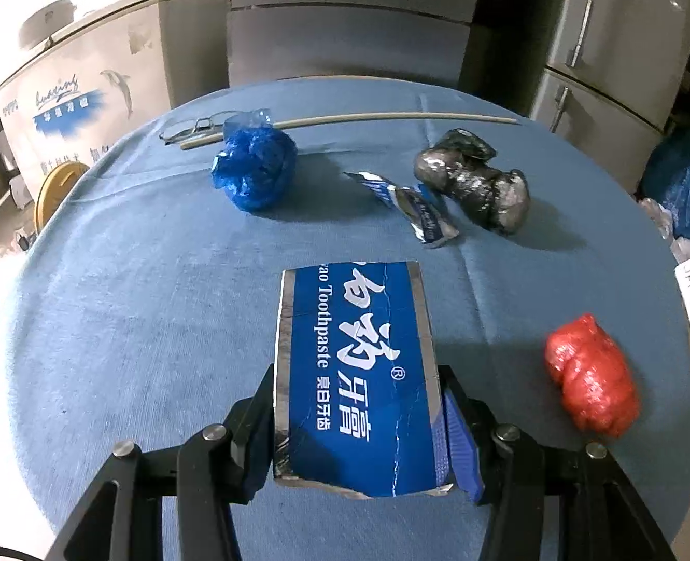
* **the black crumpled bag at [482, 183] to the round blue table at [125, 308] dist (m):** 0.292
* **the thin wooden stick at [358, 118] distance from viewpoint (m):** 0.397
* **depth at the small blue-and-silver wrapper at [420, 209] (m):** 0.228
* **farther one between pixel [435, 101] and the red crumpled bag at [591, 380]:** pixel [435, 101]
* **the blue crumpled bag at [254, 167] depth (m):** 0.222
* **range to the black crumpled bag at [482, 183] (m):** 0.238
